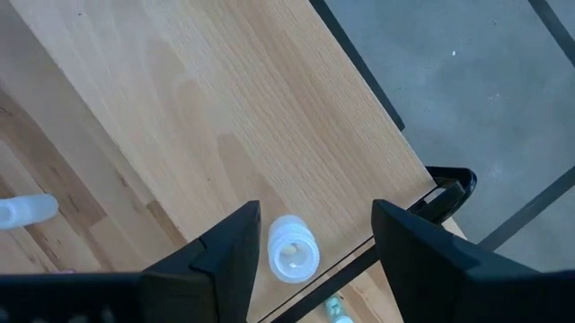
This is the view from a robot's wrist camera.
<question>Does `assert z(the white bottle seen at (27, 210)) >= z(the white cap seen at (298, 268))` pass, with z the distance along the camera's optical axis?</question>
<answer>yes</answer>
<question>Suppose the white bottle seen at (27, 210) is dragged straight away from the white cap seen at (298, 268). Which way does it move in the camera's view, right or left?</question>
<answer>left</answer>
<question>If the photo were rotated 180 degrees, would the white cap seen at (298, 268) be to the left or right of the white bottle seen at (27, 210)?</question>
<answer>left</answer>
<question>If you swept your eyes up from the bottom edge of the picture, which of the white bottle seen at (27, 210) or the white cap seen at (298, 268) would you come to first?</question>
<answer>the white cap</answer>
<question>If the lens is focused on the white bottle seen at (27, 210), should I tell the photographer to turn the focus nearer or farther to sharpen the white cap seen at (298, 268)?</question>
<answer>nearer</answer>
